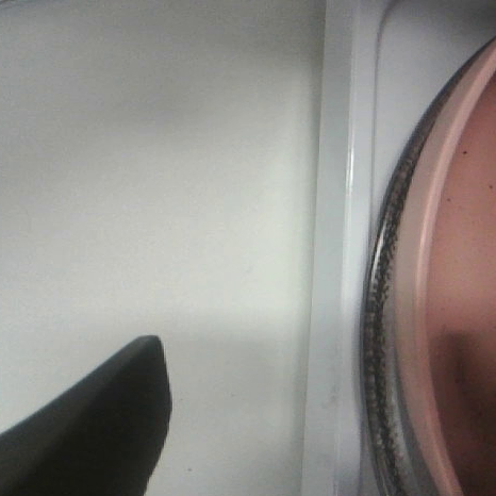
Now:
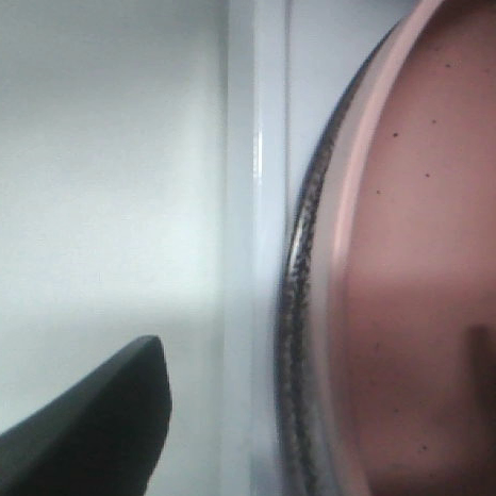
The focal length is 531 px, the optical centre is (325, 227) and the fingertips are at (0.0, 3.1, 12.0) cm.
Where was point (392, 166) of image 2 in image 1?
[459, 179]
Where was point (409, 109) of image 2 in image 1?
[477, 131]
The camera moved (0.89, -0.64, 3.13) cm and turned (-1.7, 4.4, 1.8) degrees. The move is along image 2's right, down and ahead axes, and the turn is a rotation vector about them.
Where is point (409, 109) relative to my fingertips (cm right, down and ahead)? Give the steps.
Match in image 1: (477, 131)
Lens distortion: small, but the point shifts too little to triangulate reliably
Estimated depth ≈ 13.2 cm
Right of the camera = (x − centre x) × depth / focal length = (409 − 325) × 13.2 / 531 = 2.1 cm
Down from the camera = (y − centre y) × depth / focal length = (109 − 227) × 13.2 / 531 = -2.9 cm
From the fingertips = (right, down, depth) − fingertips = (2.1, -2.9, 13.2) − (0.0, 3.1, 12.0) = (2.1, -6.0, 1.2) cm
Is that point where the fingertips would close? no
